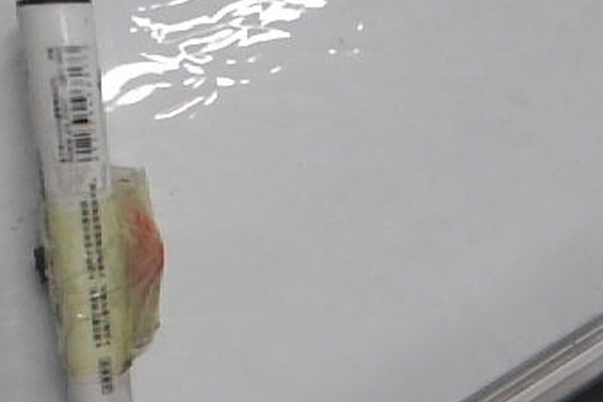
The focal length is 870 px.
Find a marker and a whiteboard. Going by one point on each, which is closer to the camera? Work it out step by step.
Marker: at (56, 15), depth ≈ 18.2 cm
Whiteboard: at (415, 104), depth ≈ 24.3 cm
Comparison: 18.2 < 24.3
Closer: marker
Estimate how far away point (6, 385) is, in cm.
22.6
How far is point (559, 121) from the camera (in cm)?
26.0
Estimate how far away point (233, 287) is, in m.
0.239
